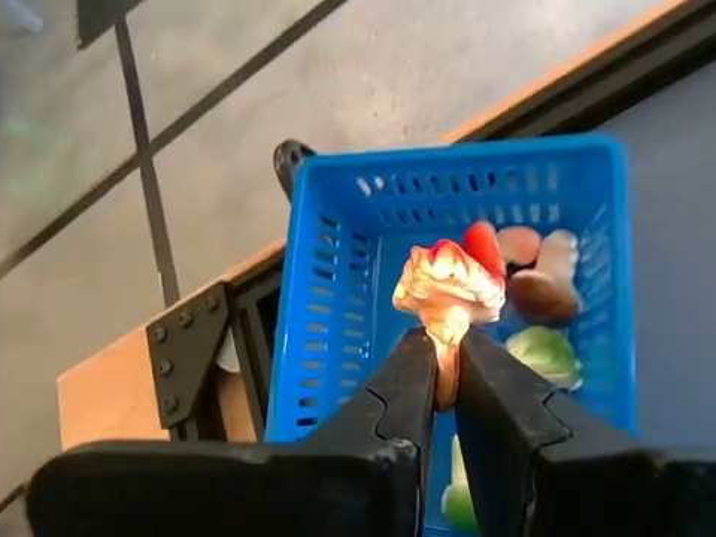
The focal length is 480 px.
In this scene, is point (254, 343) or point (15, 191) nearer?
point (254, 343)

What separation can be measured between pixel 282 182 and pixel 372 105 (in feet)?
3.870

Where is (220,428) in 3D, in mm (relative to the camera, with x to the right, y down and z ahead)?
(-73, 85, 261)

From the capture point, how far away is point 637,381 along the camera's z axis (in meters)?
0.171

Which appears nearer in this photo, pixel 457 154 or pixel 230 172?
pixel 457 154

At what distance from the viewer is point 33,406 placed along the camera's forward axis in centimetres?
187.9

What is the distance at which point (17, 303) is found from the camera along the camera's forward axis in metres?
2.092

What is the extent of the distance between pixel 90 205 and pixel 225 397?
1.974 m

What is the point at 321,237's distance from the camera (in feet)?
0.629

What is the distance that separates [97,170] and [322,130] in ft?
3.562

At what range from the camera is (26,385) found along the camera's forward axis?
1.932 metres

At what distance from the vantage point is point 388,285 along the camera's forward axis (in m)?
0.220

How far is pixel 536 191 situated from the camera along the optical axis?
6.74 inches

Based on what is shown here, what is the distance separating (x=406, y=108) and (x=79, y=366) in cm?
110.7

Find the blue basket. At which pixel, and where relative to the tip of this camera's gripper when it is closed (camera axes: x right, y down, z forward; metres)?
(345,284), offset (-0.023, -0.014, 0.095)

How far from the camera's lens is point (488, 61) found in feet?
3.900

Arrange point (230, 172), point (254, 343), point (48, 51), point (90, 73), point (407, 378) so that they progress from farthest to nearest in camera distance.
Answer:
point (48, 51) > point (90, 73) > point (230, 172) > point (254, 343) > point (407, 378)

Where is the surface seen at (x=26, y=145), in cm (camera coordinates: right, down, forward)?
(-153.2, -57.0, 234.3)
